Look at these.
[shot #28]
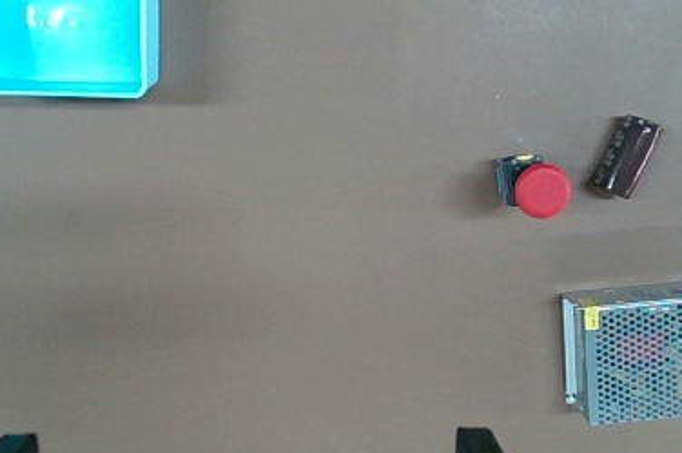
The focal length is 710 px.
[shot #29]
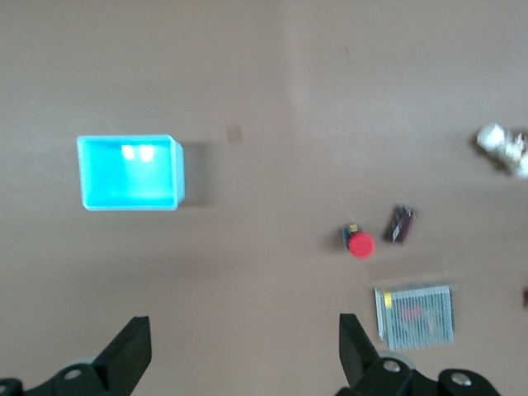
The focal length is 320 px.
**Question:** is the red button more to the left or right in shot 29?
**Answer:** Right

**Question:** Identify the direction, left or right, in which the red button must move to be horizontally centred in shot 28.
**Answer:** Left

